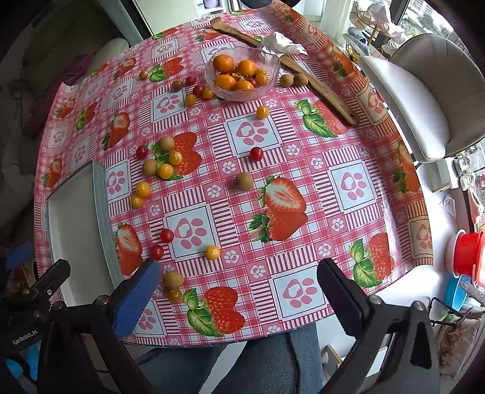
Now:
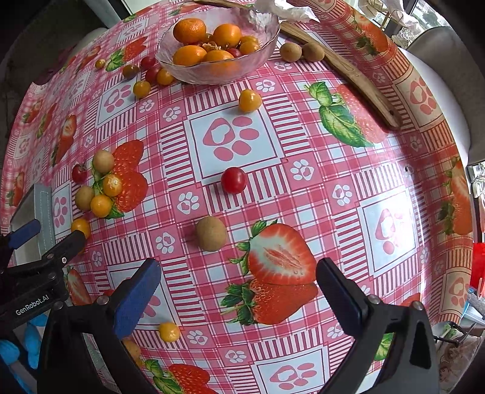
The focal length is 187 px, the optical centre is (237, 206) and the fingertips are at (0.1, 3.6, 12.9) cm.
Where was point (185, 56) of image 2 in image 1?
[222, 82]
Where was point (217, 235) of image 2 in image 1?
[249, 180]
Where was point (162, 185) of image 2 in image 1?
[212, 158]
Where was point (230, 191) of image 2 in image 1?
[254, 159]
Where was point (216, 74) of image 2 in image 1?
[243, 96]
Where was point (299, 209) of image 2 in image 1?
[292, 170]
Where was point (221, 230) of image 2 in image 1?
[251, 179]
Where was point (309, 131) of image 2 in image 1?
[296, 129]
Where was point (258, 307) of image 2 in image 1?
[272, 228]
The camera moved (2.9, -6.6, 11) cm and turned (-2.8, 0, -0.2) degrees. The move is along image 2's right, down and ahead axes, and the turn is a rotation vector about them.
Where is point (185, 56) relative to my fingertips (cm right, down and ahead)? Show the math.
Same point in image 1: (222, 82)
Lens distortion: too large to triangulate
Depth by eye ≈ 13.6 cm
Right of the camera ≈ -5.2 cm
Down from the camera ≈ -15.0 cm
Offset = (right, down, depth) − fingertips = (-5.2, -15.0, 13.6) − (0.1, 3.6, 12.9) = (-5.3, -18.6, 0.7) cm
Between the fingers? no
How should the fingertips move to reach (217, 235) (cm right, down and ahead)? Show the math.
Same point in image 1: (249, 180)
Lens distortion: small
With the camera's turn undone = (249, 180) rotated by (2.8, 0, 0.2) degrees = (249, 171)
Shift in y = 171 − 235 = -64 px
Pixels from centre = 171 − 206 = -35 px
Depth = (focal length × move down − pixels from centre × move ahead) / shift = (187 × (-6.6) − (-35) × 11) / (-64) = (-1234.2 − (-385)) / (-64) = -849.2 / (-64) = 13.3 cm
Right of the camera = (x − centre x) × depth / focal length = (217 − 237) × 13.3 / 187 = -1.4 cm
Down from the camera = (y − centre y) × depth / focal length = (235 − 206) × 13.3 / 187 = 2.1 cm
Offset = (right, down, depth) − fingertips = (-1.4, 2.1, 13.3) − (0.1, 3.6, 12.9) = (-1.5, -1.5, 0.4) cm
Between the fingers? maybe
